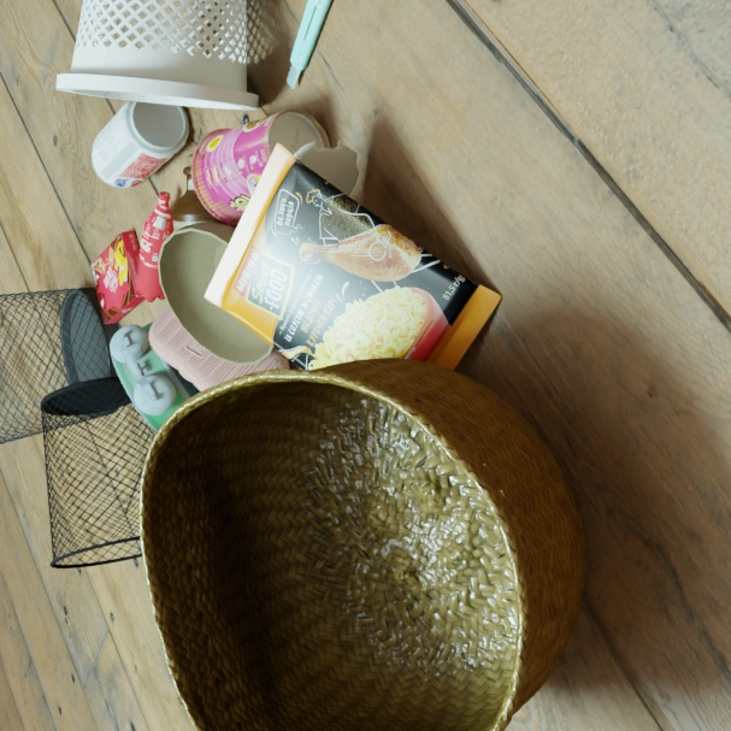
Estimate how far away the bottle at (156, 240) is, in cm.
131.4
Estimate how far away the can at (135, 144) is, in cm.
127.2
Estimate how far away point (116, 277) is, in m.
1.454
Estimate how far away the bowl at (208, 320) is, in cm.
108.9
